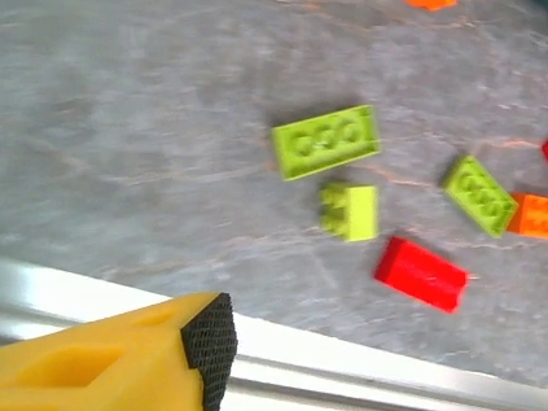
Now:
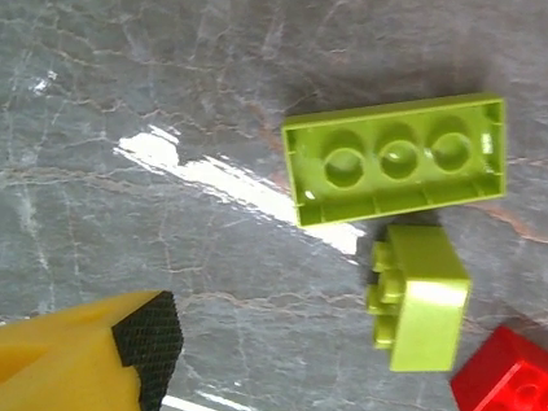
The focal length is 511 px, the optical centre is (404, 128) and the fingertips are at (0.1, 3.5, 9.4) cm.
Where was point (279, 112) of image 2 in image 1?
[265, 127]
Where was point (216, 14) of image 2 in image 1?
[232, 82]
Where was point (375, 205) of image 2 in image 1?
[319, 166]
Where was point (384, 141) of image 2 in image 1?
[318, 132]
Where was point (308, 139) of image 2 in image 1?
[284, 135]
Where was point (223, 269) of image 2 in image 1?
[245, 220]
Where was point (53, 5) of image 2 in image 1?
[154, 86]
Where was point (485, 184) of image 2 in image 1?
[369, 149]
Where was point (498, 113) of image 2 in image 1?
[368, 112]
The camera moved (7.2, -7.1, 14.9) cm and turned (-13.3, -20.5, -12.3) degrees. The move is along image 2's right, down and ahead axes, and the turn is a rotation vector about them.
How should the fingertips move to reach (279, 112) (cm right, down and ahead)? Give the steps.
In image 1: (265, 127)
Lens distortion: small
With the camera's turn undone = (265, 127) rotated by (13.3, 20.5, 12.3) degrees = (466, -3)
Shift in x = 466 - 279 = 187 px
Pixels from centre = 466 - 404 = 62 px
Depth = (focal length · move right - pixels from centre · move ahead) / shift = (511 · 7.2 - 62 · 14.9) / 187 = (3679.2 - 923.8) / 187 = 2755.4 / 187 = 14.7 cm
Right of the camera = (x - centre x) · depth / focal length = (279 - 404) · 14.7 / 511 = -3.6 cm
Down from the camera = (y - centre y) · depth / focal length = (112 - 128) · 14.7 / 511 = -0.5 cm
From the fingertips = (right, down, depth) - fingertips = (-3.6, -0.5, 14.7) - (0.1, 3.5, 9.4) = (-3.7, -4.0, 5.3) cm
Between the fingers? no
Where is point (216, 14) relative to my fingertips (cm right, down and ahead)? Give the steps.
In image 1: (232, 82)
Lens distortion: small
With the camera's turn undone = (232, 82) rotated by (13.3, 20.5, 12.3) degrees = (443, -54)
Shift in x = 443 - 216 = 227 px
Pixels from centre = 443 - 404 = 39 px
Depth = (focal length · move right - pixels from centre · move ahead) / shift = (511 · 7.2 - 39 · 14.9) / 227 = (3679.2 - 581.1) / 227 = 3098.1 / 227 = 13.6 cm
Right of the camera = (x - centre x) · depth / focal length = (216 - 404) · 13.6 / 511 = -5.0 cm
Down from the camera = (y - centre y) · depth / focal length = (14 - 128) · 13.6 / 511 = -3.0 cm
From the fingertips = (right, down, depth) - fingertips = (-5.0, -3.0, 13.6) - (0.1, 3.5, 9.4) = (-5.1, -6.5, 4.2) cm
Between the fingers? no
